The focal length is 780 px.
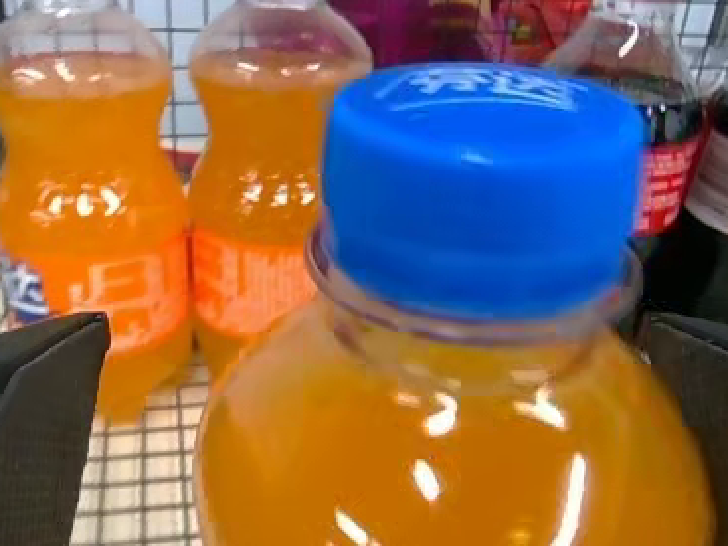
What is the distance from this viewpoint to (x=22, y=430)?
0.071 m

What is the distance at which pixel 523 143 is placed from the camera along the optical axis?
65mm

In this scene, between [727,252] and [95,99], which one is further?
[727,252]

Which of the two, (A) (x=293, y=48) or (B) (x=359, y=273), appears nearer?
(B) (x=359, y=273)

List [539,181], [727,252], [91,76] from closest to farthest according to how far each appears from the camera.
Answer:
1. [539,181]
2. [91,76]
3. [727,252]

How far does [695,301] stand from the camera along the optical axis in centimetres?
29.2

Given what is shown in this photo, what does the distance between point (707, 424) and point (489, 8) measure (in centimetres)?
32.7

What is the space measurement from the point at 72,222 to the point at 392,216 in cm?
18.8

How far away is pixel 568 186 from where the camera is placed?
0.064 m

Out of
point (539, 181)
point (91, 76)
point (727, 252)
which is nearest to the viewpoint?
point (539, 181)

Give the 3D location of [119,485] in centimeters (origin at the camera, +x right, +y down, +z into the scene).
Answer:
(-8.0, 7.0, 25.1)

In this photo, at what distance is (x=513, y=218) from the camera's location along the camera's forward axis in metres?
0.064

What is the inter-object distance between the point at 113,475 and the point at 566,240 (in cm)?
22.4

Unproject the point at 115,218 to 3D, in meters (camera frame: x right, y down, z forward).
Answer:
(-0.076, -0.017, 0.235)

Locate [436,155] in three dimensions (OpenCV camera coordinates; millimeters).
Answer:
(6, -10, 64)

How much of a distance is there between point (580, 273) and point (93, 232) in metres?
0.194

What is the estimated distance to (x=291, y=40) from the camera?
0.778 ft

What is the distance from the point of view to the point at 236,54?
23.7cm

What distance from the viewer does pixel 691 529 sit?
0.082 meters

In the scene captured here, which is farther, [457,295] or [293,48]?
[293,48]

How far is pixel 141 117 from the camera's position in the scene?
0.238 meters

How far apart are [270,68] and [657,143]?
0.126 m

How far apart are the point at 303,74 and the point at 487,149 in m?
0.183
